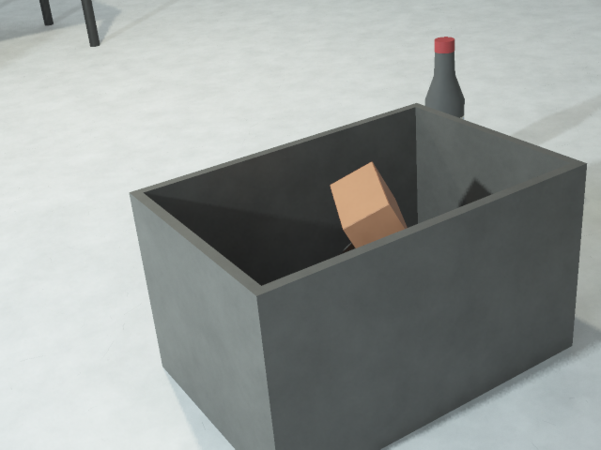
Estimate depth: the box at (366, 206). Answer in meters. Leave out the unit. 0.802
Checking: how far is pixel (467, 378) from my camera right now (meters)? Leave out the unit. 0.841
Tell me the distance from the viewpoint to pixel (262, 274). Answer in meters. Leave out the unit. 0.972
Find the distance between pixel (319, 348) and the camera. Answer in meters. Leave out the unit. 0.712
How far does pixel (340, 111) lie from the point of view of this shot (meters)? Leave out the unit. 1.675
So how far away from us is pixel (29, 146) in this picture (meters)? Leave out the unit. 1.637
